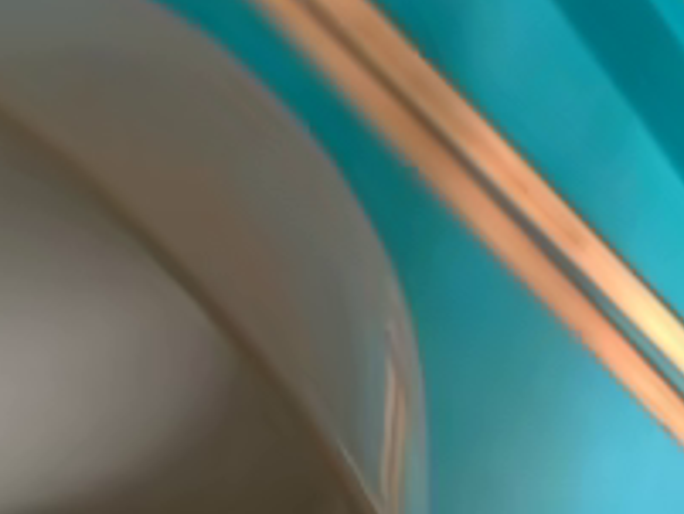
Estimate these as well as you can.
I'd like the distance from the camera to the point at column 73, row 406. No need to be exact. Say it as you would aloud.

fourteen centimetres

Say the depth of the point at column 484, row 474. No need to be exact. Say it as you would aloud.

twenty-two centimetres

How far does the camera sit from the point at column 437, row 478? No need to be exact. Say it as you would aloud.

twenty-two centimetres

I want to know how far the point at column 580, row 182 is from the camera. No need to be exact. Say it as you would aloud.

twenty centimetres

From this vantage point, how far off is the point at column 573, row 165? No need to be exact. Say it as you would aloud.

twenty centimetres

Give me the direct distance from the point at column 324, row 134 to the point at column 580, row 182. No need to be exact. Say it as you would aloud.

five centimetres

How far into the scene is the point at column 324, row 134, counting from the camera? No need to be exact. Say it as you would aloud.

twenty centimetres

